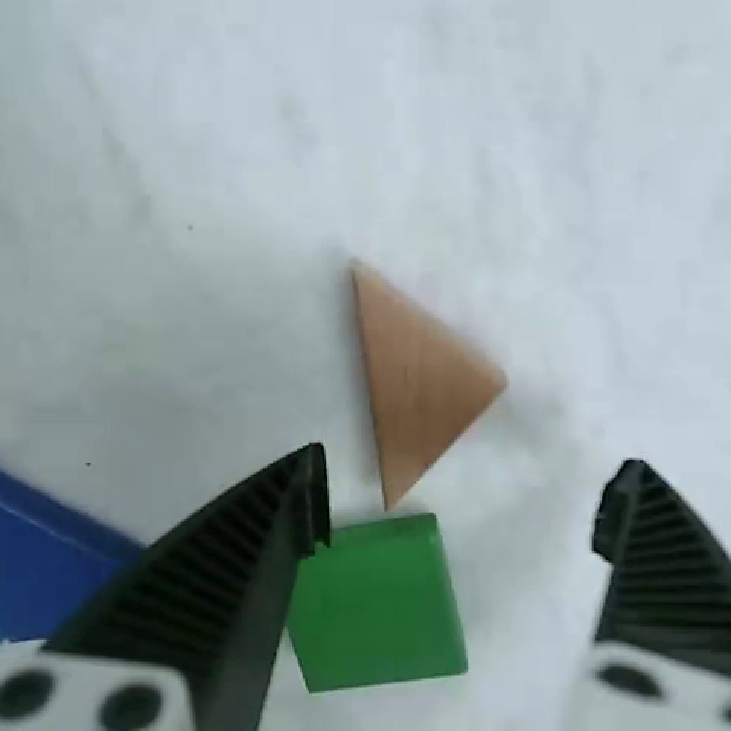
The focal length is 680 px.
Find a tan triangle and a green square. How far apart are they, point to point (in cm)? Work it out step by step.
Tan triangle: at (421, 383), depth ≈ 12.4 cm
Green square: at (376, 602), depth ≈ 13.9 cm
Gap across the image ≈ 4.5 cm
Depth gap = 13.9 - 12.4 = 1.5 cm
Total distance = √(gap across the image² + depth gap²) = √(4.5² + 1.5²) = 4.7 cm
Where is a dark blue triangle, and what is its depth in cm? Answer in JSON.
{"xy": [19, 556], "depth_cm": 13.8}
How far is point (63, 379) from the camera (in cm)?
13.2
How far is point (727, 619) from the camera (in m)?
0.084
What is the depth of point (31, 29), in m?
0.108
